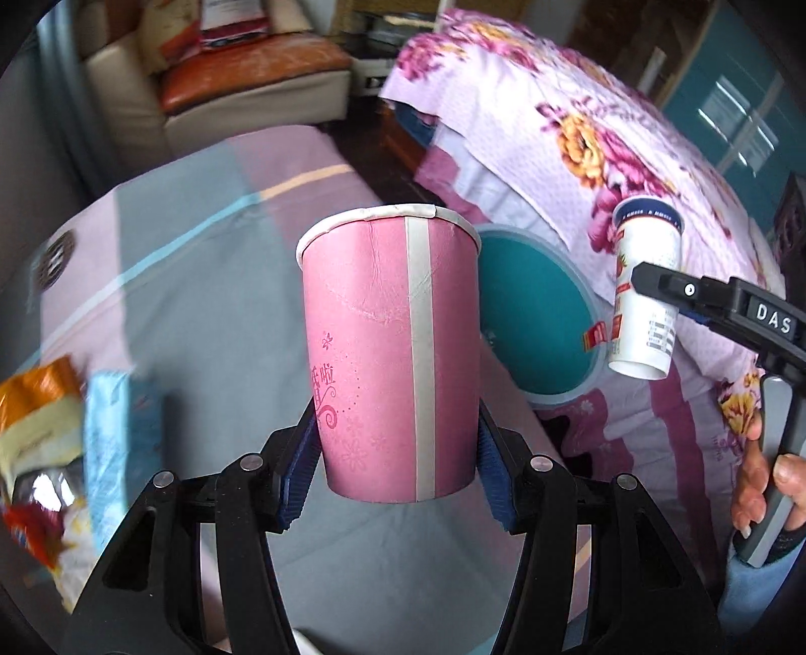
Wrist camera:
> Filling the blank in 'the pink paper cup at (394, 352) is to the ___ of the ALDI cup at (640, 301)', which word makes it false, right or left?
right
> Rotate the picture 90 degrees anticlockwise: which edge, bottom or top, is the ALDI cup at (640, 301) now closer to?
top
> Using a heat-style depth colormap where near is light and far is dark, would the pink paper cup at (394, 352) or the ALDI cup at (640, 301) be the darker patch? Answer the ALDI cup at (640, 301) or the pink paper cup at (394, 352).
the ALDI cup
> In 'the pink paper cup at (394, 352) is ___ the camera than the ALDI cup at (640, 301)', which phrase, farther from or closer to, would make the sentence right?
closer to
